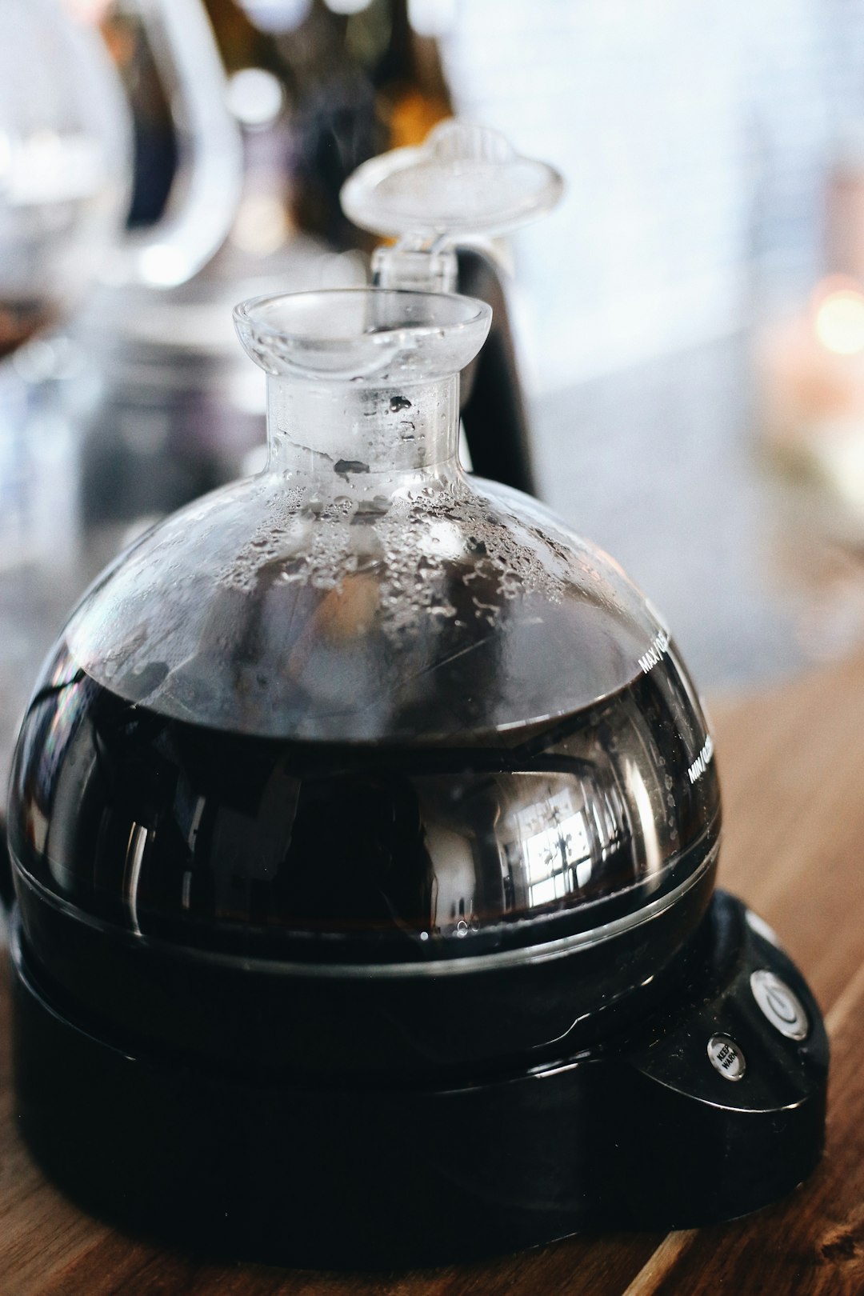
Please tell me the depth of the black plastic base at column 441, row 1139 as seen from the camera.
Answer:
About 41.5 cm
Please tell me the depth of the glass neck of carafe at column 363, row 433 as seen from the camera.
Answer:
About 44.1 cm
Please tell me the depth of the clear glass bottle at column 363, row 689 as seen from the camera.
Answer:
About 41.4 cm
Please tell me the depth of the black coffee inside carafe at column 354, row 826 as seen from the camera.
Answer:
About 39.7 cm
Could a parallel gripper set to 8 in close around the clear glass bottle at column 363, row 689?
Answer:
Yep
